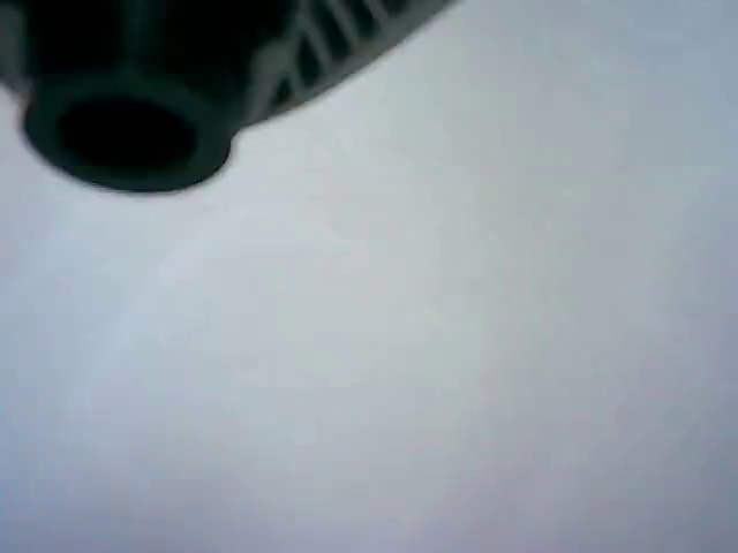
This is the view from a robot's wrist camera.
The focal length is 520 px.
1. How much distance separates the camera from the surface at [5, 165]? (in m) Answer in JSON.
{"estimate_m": 0.192}
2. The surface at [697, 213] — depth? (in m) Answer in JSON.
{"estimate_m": 0.190}
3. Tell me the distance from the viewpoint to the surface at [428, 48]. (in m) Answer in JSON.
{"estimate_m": 0.171}
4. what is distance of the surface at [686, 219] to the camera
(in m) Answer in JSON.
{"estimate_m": 0.191}
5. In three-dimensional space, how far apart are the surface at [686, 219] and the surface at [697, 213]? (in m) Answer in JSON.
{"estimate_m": 0.004}
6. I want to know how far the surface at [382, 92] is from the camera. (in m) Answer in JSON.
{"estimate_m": 0.177}
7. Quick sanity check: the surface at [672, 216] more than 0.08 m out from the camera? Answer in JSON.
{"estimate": true}
